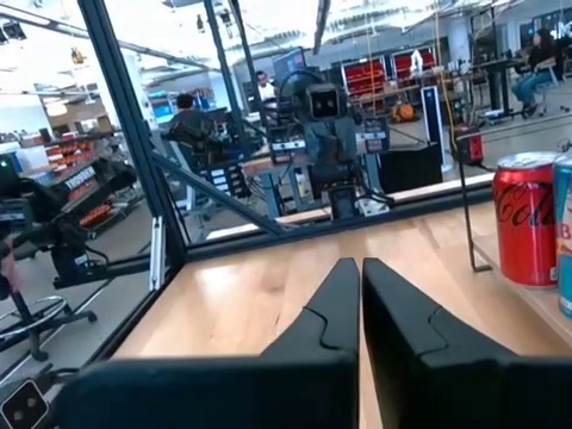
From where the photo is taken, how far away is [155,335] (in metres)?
0.563

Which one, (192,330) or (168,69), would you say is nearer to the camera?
(192,330)

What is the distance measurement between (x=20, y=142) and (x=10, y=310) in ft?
6.897

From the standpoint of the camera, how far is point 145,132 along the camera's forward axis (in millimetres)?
781

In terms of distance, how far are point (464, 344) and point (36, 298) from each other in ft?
10.918

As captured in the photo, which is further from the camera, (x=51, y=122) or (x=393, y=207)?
(x=51, y=122)

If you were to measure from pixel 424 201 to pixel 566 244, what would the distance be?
19.92 inches

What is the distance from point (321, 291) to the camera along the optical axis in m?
0.084

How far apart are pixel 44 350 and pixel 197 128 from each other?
63.94 inches

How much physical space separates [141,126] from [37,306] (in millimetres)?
2508

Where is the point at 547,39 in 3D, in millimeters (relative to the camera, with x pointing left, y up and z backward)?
(-2904, 1941, -4026)

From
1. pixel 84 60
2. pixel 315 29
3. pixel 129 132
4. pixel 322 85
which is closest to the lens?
pixel 322 85

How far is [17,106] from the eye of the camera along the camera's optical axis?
14.256 ft

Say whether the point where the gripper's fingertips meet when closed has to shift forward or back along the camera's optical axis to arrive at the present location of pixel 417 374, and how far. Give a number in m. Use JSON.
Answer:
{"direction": "back", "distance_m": 0.048}

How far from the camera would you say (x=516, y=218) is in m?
0.347

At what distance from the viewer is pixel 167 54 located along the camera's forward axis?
4.035 meters

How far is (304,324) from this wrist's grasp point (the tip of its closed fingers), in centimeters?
4.2

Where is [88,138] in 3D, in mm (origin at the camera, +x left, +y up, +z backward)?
(2241, 864, -4598)

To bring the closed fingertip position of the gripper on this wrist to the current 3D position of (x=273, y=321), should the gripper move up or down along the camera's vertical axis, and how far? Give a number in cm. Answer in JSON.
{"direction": "down", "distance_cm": 12.2}

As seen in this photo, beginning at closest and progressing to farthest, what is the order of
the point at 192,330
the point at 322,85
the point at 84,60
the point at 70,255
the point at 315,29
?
1. the point at 192,330
2. the point at 322,85
3. the point at 70,255
4. the point at 315,29
5. the point at 84,60

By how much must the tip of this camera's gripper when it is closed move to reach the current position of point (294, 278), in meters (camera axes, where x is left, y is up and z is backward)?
(0.004, -0.084, -0.519)

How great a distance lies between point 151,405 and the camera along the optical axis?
0.121ft

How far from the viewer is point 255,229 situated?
86.2cm

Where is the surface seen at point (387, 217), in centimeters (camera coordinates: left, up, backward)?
(-20.7, -0.6, -76.8)

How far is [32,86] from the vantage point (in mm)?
4432

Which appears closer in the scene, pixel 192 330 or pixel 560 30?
pixel 192 330

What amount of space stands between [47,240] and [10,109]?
4337 mm
